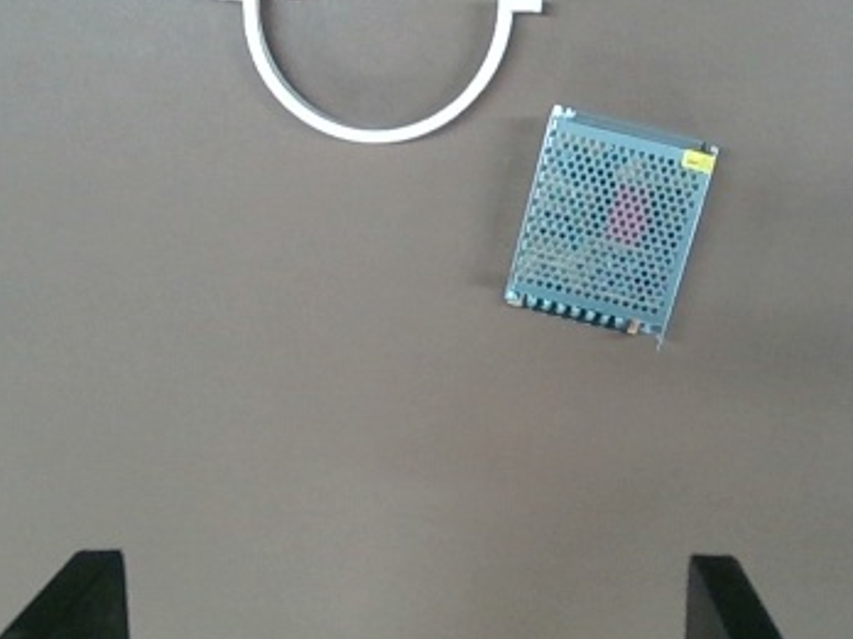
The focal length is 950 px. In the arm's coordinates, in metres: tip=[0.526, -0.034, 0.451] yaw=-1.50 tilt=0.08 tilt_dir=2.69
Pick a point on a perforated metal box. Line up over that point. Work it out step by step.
Perforated metal box: at (618, 189)
Spot straight below the gripper: (479, 232)
Offset right in the image ≈ 0.086 m
Offset up in the image ≈ 0.030 m
Image right, in the arm's axes = (cos(yaw), sin(yaw)) = (cos(-1.50), sin(-1.50)) = (0.071, -0.997)
Image up, in the arm's axes = (-sin(yaw), cos(yaw)) = (0.997, 0.071)
Move = offset right × image right + offset up × image up = 0.086 × (0.071, -0.997) + 0.030 × (0.997, 0.071) = (0.036, -0.084) m
New position = tip + move = (0.526, -0.034) + (0.036, -0.084) = (0.562, -0.118) m
Distance to move = √(0.036² + (-0.084)²) = 0.091 m
Lined up already (within 0.02 m)? 0.091 ≥ 0.02, so no
